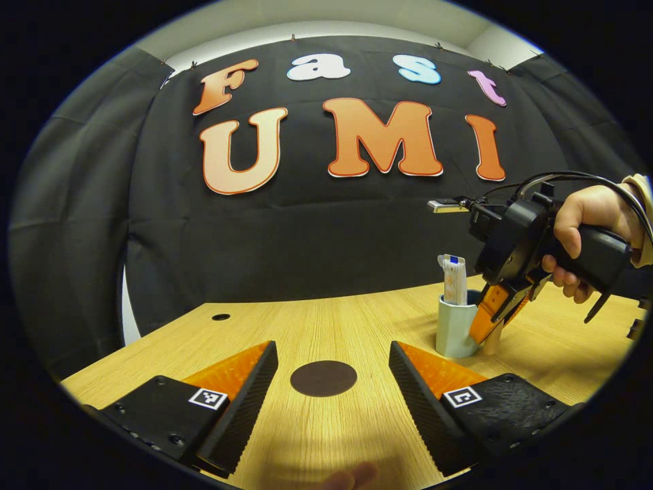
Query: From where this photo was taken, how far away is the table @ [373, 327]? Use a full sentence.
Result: Looking through the camera, the table @ [373, 327] is about 41.2 centimeters away.
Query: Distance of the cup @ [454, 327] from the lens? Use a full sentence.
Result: Looking through the camera, the cup @ [454, 327] is about 25.7 centimeters away.
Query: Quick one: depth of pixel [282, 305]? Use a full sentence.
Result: The camera is separated from pixel [282, 305] by 59.3 centimeters.
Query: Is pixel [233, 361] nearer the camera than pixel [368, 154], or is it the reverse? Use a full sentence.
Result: Measured from the camera, the closer of pixel [233, 361] and pixel [368, 154] is pixel [233, 361].
